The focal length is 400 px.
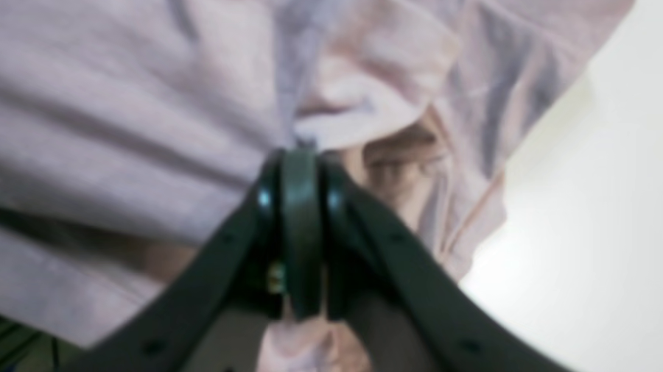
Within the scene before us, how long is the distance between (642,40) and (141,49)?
7.94 inches

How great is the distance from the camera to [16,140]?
130 mm

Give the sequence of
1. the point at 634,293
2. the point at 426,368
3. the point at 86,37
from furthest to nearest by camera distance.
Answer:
1. the point at 634,293
2. the point at 86,37
3. the point at 426,368

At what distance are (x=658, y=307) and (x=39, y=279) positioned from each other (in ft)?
0.877

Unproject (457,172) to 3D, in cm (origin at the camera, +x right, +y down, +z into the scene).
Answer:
(4.9, -0.5, 16.0)

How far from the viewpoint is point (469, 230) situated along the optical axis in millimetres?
168

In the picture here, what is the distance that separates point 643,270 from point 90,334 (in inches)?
9.42

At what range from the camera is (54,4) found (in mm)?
132

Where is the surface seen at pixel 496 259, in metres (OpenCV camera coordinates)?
(0.073, 0.033, 0.180)

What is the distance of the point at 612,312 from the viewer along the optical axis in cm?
18.9

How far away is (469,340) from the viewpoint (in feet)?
0.191

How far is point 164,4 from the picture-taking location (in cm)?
13.7

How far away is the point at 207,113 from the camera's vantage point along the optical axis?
13.8 cm

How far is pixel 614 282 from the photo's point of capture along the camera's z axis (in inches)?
7.41

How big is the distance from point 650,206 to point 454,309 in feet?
0.572

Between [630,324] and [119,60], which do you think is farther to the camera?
[630,324]

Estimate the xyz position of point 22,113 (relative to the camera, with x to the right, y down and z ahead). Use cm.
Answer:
(-10.2, -2.4, 13.0)

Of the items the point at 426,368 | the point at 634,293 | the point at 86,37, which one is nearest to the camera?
the point at 426,368

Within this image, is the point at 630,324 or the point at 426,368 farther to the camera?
the point at 630,324

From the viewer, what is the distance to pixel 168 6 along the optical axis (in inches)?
5.39

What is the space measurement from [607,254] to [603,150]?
0.155ft

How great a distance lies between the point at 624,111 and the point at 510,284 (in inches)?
3.53

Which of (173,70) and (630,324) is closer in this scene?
(173,70)
